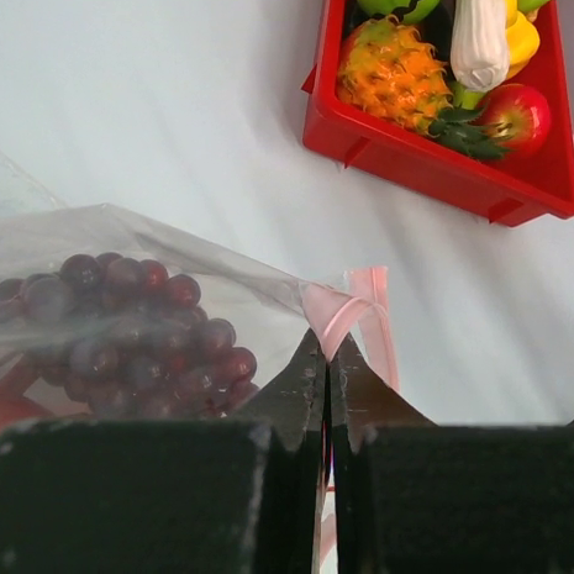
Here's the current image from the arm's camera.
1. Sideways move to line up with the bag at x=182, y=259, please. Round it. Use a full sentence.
Measured left/right from the fingertips, the bag at x=182, y=259 sits 10 centimetres left.
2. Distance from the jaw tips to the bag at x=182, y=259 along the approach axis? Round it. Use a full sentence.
Measured along the approach axis, the fingertips are short of the bag at x=182, y=259 by 15 centimetres.
